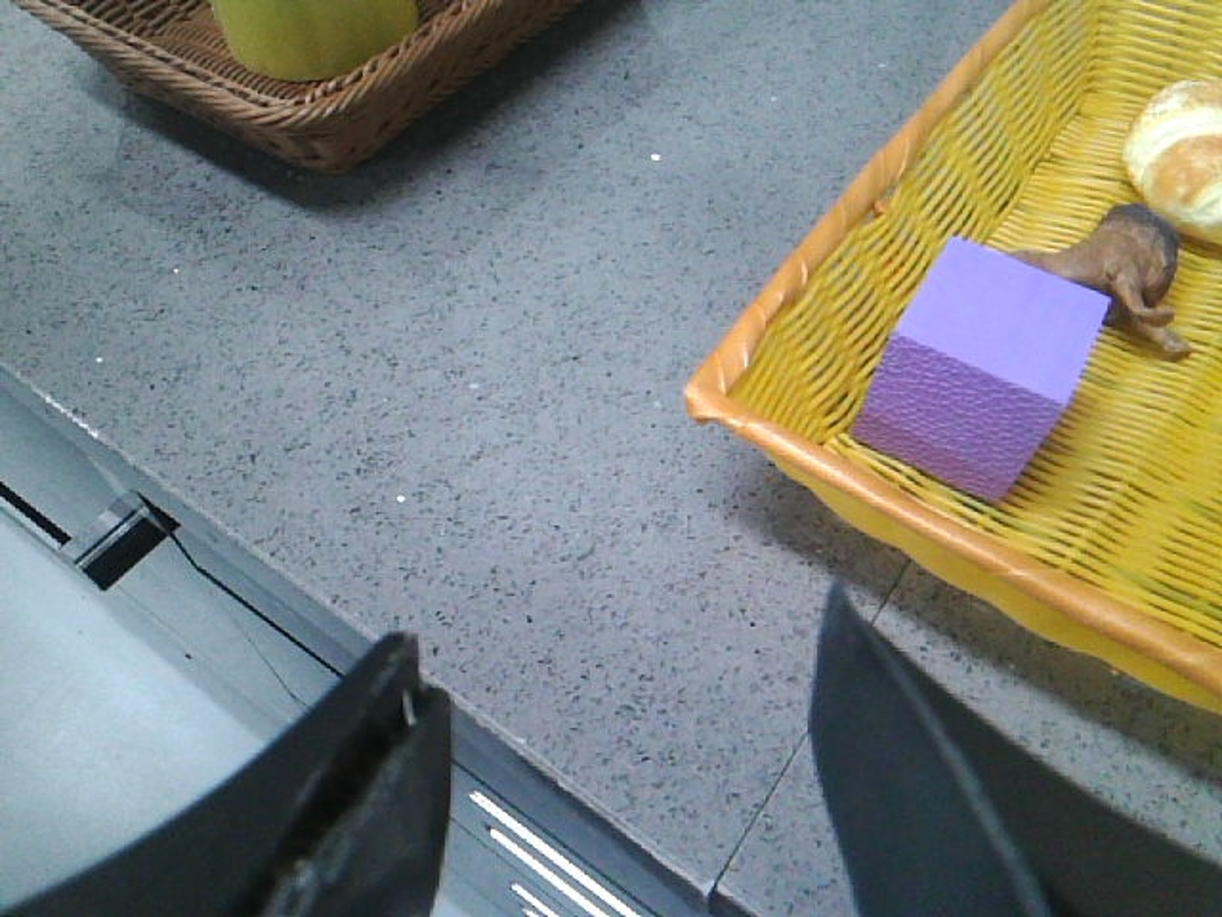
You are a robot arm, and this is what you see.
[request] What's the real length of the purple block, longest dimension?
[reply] 3.2 in
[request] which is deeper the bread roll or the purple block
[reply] The bread roll
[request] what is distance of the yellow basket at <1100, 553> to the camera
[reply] 13.3 in
